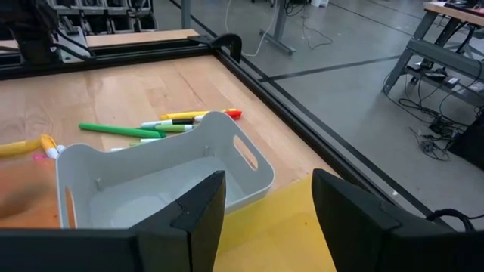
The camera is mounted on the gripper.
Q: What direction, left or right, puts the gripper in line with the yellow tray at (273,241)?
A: right
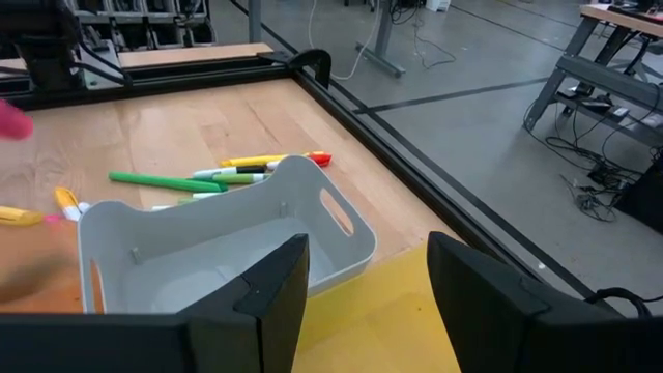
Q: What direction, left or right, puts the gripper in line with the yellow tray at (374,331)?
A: right
